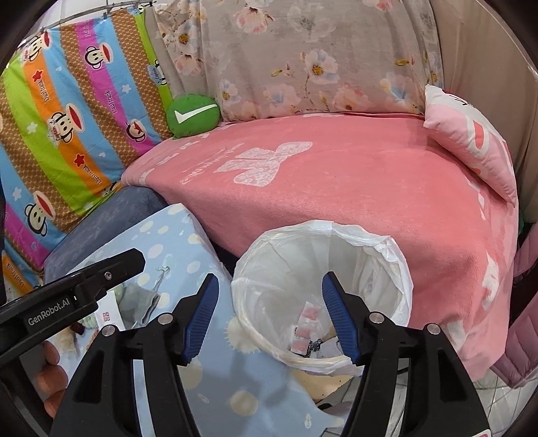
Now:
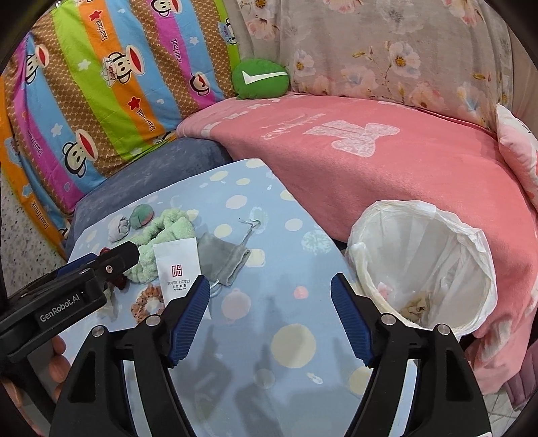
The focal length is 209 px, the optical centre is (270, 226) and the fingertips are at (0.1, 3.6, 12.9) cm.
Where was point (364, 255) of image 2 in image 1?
[249, 288]
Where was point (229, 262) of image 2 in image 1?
[143, 306]
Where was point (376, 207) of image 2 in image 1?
[263, 239]
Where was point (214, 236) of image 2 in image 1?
[136, 285]
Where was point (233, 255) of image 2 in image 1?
[146, 300]
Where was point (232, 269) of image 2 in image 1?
[145, 312]
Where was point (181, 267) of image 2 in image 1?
[108, 314]
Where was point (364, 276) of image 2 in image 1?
[239, 311]
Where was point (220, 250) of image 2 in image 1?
[139, 296]
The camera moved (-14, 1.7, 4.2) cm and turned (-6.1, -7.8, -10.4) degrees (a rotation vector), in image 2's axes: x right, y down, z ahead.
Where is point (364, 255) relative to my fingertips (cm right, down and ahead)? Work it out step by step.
In image 1: (249, 288)
Lens distortion: too large to triangulate
Depth by eye ≈ 25.7 cm
Right of the camera ≈ 12.6 cm
Down from the camera ≈ 4.0 cm
Offset = (right, down, depth) − fingertips = (12.6, 4.0, 25.7) − (0.1, 3.6, 12.9) = (12.5, 0.4, 12.8) cm
If I closed now, would that point be between the fingertips? no
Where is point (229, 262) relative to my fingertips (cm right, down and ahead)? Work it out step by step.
In image 1: (143, 306)
Lens distortion: too large to triangulate
Depth by eye ≈ 29.8 cm
Right of the camera ≈ -6.0 cm
Down from the camera ≈ 5.3 cm
Offset = (right, down, depth) − fingertips = (-6.0, 5.3, 29.8) − (0.1, 3.6, 12.9) = (-6.1, 1.7, 16.9) cm
If I closed now, would that point be between the fingertips? no
